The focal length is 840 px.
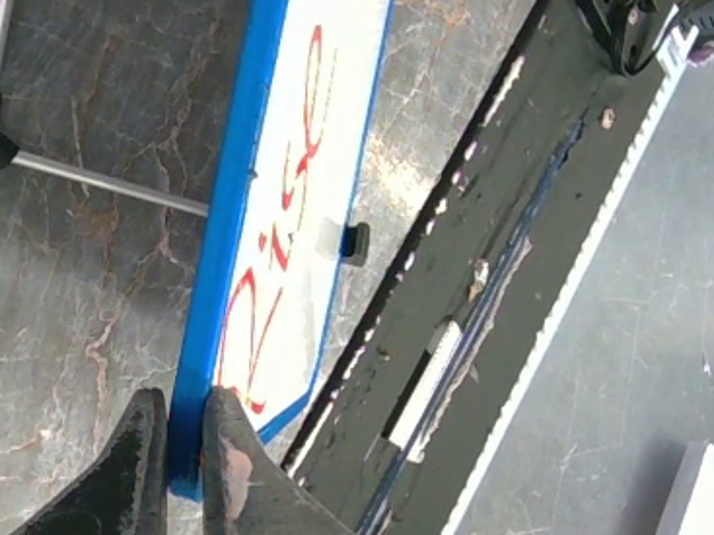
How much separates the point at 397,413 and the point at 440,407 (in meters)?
0.03

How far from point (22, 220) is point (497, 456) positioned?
0.30 metres

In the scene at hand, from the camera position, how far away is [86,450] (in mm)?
297

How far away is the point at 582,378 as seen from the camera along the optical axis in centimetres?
53.2

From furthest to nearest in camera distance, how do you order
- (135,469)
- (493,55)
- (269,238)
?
(493,55) → (269,238) → (135,469)

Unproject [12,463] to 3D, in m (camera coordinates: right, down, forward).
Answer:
(-0.120, 0.069, 0.277)

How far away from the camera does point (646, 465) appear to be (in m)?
0.60

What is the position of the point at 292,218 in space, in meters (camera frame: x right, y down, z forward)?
(-0.015, -0.011, 0.190)

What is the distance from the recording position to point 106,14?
0.28m

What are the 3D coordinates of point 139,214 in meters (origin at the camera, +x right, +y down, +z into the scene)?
(-0.081, -0.020, 0.304)

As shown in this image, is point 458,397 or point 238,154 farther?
point 458,397

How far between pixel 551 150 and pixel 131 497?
42.2 centimetres

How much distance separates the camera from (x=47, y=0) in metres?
0.27

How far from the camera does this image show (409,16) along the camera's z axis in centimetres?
39.4

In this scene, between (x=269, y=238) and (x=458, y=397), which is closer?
(x=269, y=238)

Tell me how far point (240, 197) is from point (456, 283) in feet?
1.03

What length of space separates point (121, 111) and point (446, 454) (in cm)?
25.1

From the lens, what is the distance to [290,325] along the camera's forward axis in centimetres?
22.8

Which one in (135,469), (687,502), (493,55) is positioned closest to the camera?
(135,469)

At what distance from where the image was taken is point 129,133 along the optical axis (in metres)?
0.29

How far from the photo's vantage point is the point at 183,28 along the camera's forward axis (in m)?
0.31

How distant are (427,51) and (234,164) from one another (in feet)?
0.94
